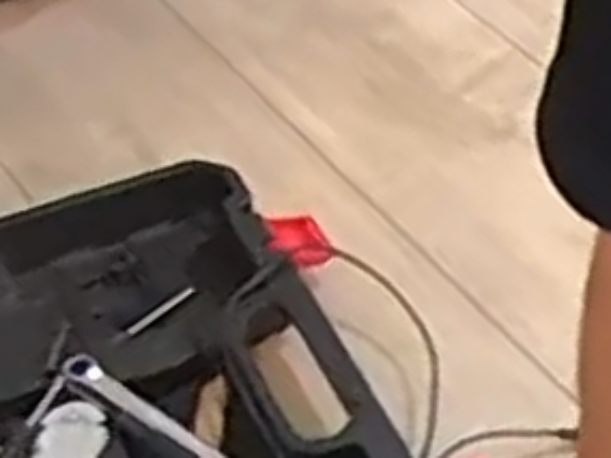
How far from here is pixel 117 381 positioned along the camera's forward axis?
0.85 m

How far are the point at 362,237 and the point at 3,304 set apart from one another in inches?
9.80

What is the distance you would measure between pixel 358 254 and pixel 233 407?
165mm

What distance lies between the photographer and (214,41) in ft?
3.79

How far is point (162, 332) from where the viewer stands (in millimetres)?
892

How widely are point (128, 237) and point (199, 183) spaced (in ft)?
0.20

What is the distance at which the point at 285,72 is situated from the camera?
112.2 centimetres

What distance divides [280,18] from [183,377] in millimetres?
413

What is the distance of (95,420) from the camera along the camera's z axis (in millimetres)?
825

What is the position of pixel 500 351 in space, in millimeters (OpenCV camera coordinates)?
(122, 77, 871)

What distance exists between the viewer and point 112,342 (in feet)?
2.91

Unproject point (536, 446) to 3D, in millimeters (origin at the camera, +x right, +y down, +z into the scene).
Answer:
(139, 130, 835)

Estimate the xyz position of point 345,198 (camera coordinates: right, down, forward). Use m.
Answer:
(0.029, -0.022, 1.015)

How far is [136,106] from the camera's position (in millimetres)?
1089

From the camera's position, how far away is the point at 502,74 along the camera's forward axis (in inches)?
44.12

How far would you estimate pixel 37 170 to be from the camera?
41.32 inches

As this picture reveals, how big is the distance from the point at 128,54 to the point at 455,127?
0.914ft
